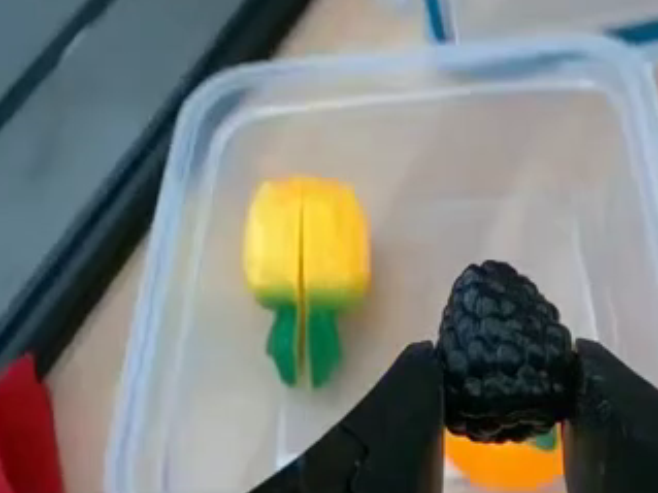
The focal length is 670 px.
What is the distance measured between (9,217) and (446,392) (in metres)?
1.437

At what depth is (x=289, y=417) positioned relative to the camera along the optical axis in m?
0.258

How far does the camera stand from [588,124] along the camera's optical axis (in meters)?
0.289

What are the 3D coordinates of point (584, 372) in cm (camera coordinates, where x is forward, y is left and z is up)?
(8.6, -3.5, -1.7)

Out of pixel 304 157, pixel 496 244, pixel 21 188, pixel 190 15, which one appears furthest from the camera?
pixel 190 15

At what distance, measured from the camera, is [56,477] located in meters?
0.269

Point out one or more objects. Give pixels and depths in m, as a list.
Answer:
- blackberry (504, 353): 0.093 m

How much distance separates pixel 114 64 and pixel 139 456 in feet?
4.817

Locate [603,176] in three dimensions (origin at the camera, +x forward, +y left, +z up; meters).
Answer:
(0.274, -0.118, 0.031)

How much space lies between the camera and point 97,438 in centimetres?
27.5

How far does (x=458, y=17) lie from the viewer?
33.8 centimetres

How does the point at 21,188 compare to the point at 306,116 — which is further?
the point at 21,188

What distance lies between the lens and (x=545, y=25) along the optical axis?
31.9cm

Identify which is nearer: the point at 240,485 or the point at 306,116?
the point at 240,485

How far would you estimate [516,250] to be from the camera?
0.877 feet

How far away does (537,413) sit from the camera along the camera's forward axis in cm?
9.1

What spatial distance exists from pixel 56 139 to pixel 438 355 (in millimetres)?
1488

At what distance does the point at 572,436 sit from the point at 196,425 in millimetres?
201
